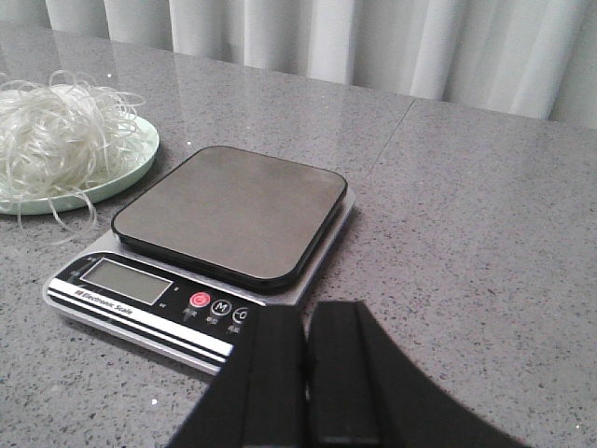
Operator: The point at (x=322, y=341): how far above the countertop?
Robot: About 0.150 meters
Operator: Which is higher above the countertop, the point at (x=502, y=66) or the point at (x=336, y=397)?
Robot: The point at (x=336, y=397)
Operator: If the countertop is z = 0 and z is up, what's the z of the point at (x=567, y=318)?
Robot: About 0.000 meters
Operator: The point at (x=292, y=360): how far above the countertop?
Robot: About 0.153 meters
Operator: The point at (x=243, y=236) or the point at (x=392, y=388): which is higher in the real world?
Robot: The point at (x=392, y=388)
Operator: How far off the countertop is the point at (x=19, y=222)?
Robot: About 0.000 meters
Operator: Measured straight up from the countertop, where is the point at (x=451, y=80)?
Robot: About 0.021 meters
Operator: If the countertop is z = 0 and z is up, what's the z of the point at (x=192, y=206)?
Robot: About 0.036 meters
